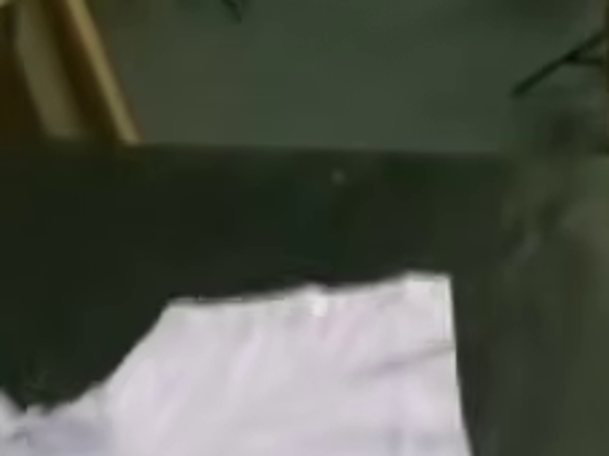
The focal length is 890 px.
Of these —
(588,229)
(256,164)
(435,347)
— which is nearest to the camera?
(435,347)

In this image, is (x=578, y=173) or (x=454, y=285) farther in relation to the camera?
(x=578, y=173)

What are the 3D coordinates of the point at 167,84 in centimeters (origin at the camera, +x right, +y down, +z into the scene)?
(-42.7, -46.0, 304.2)

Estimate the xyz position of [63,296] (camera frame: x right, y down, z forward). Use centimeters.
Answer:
(-13.0, 3.9, 51.7)

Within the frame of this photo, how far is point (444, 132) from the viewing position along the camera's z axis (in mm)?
2410

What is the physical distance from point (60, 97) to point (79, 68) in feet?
0.355

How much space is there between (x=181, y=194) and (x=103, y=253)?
0.068 m

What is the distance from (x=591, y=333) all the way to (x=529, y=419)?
61mm

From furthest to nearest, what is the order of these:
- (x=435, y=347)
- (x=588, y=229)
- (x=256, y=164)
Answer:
(x=256, y=164), (x=588, y=229), (x=435, y=347)

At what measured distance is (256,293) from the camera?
18.99 inches

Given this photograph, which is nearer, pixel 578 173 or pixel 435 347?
pixel 435 347

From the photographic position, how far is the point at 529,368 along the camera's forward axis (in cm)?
39.0

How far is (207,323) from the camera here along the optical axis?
0.464m

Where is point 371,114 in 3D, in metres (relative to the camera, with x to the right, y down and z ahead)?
(0.203, -0.327, 2.603)

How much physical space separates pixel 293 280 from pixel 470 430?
15.1 cm

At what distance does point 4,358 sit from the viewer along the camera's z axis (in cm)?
48.0

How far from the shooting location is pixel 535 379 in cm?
38.4

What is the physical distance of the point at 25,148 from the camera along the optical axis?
691 millimetres

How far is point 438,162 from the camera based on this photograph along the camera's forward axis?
0.561m

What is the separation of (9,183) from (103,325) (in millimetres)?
199

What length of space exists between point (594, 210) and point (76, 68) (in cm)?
98.6

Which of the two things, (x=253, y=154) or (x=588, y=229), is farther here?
(x=253, y=154)

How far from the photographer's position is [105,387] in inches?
17.24
